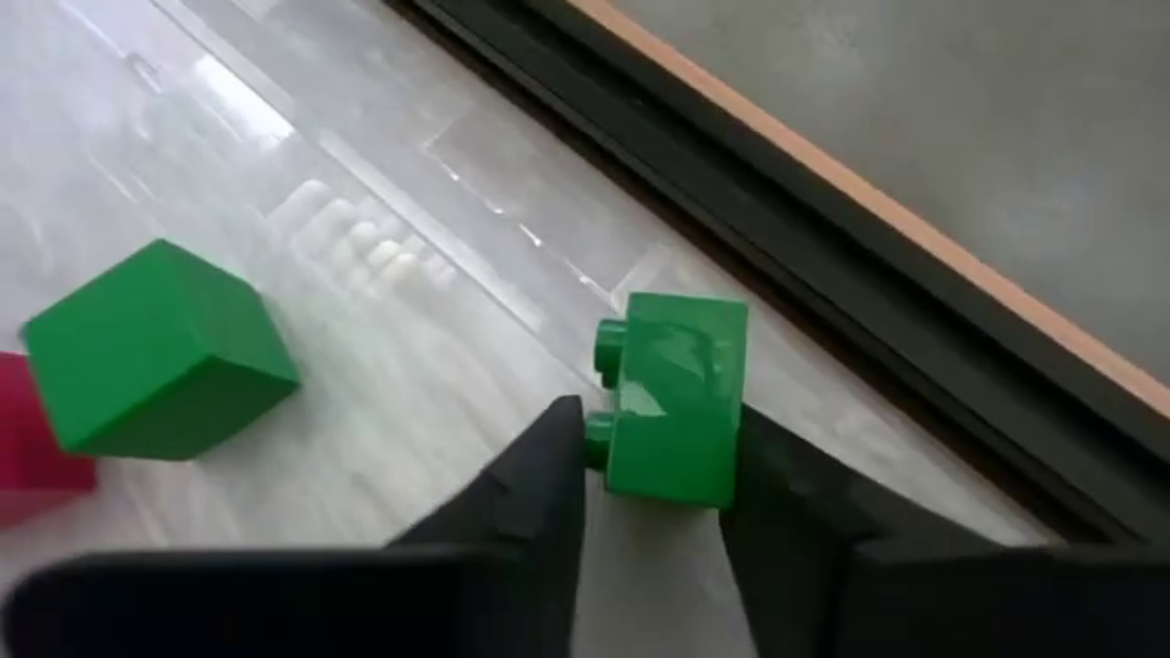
Is the small green block at (675, 421) on the right-hand or left-hand side of the green cube at (156, 353) in this picture?
right

If the fingers spread to 0.8 cm, is the small green block at (675, 421) narrow enough for them? Reply YES or NO.
NO

